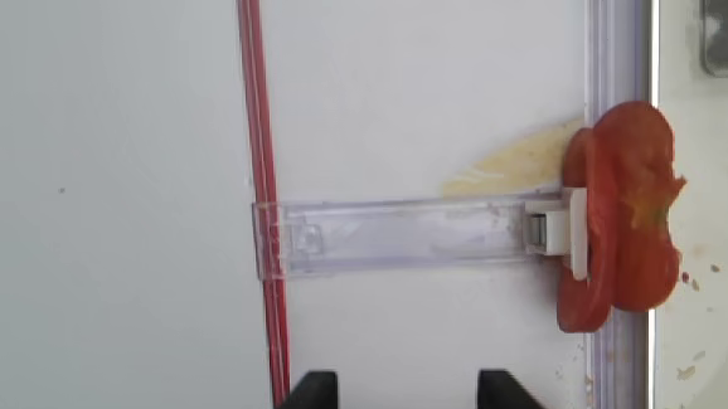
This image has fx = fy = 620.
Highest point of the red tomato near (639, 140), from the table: 0.057 metres.
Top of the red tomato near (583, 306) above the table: 0.053 metres.
